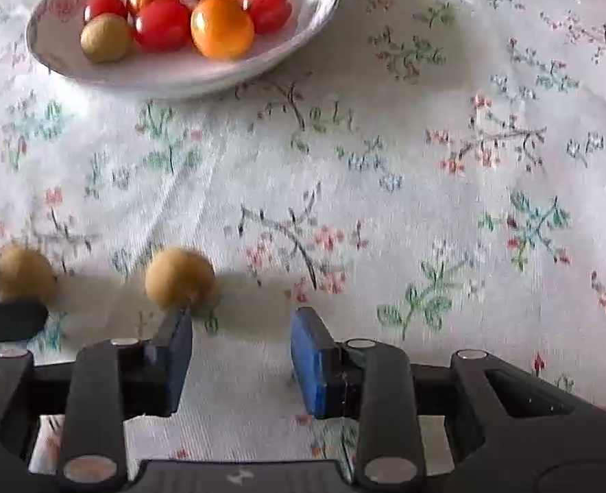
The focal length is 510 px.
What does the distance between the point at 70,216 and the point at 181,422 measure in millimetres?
111

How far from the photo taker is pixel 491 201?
0.217 m

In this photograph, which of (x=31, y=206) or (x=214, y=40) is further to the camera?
(x=214, y=40)

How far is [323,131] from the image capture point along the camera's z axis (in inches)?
9.56

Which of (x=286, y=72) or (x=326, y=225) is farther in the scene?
(x=286, y=72)

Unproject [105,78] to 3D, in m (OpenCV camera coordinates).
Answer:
(-0.107, -0.092, 0.254)

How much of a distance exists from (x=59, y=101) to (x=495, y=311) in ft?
0.811

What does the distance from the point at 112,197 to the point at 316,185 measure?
0.094m

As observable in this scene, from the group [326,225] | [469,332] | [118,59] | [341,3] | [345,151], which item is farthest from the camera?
[341,3]

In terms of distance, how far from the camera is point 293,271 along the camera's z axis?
0.202 meters

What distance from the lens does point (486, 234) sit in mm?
208

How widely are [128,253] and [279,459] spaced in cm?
10.6

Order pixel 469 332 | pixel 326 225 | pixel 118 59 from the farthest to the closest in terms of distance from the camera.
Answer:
1. pixel 118 59
2. pixel 326 225
3. pixel 469 332

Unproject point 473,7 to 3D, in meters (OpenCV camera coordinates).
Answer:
(0.119, -0.156, 0.304)

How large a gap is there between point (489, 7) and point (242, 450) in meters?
0.308

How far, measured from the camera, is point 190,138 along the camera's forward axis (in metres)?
0.243

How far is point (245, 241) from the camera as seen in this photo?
21.0 centimetres

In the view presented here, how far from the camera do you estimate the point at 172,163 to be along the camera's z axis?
0.234 metres

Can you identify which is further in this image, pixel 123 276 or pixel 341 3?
pixel 341 3

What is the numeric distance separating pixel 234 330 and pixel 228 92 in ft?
0.435

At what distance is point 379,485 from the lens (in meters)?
0.059

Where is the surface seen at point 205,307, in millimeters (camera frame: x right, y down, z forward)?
(-37, 24, 194)

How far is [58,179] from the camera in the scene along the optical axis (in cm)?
22.8
